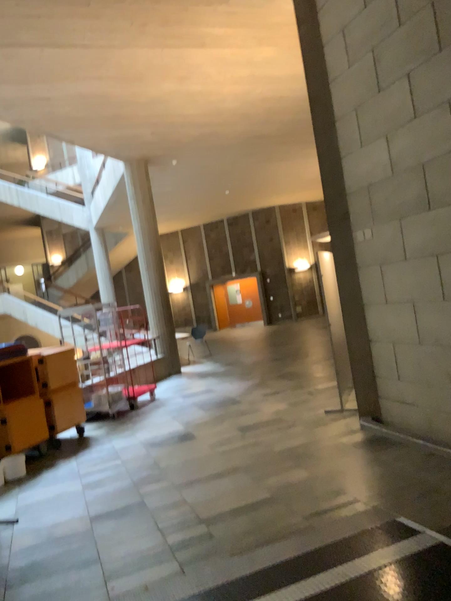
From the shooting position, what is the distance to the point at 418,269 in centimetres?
449

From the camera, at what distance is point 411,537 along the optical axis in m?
2.97

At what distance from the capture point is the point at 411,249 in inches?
178

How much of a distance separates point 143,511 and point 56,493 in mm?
1199

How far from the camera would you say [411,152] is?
4.36 m

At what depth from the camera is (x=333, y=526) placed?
329 cm

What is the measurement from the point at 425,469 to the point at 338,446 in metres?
0.98

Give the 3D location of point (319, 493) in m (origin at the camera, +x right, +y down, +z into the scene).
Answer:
(0.71, 1.48, 3.84)

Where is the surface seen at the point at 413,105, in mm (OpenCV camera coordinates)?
(1570, -1621, 4234)

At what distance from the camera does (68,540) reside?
3.75 meters

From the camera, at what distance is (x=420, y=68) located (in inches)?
161

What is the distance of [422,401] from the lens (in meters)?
4.59

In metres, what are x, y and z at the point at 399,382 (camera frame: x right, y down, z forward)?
(1.68, 0.81, 4.89)

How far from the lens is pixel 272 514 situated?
11.9 ft

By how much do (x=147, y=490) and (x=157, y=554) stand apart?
46.0 inches
